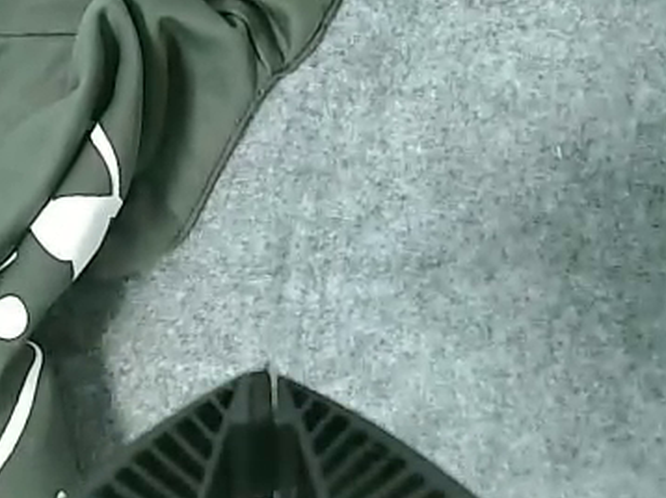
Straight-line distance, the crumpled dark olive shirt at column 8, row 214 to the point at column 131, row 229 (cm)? 4.4
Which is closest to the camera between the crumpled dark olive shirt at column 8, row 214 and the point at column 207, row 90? crumpled dark olive shirt at column 8, row 214
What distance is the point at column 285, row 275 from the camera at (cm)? 24.8
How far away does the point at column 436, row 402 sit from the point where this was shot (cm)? 23.9
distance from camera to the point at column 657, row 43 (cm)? 24.1
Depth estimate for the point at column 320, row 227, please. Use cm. 24.8
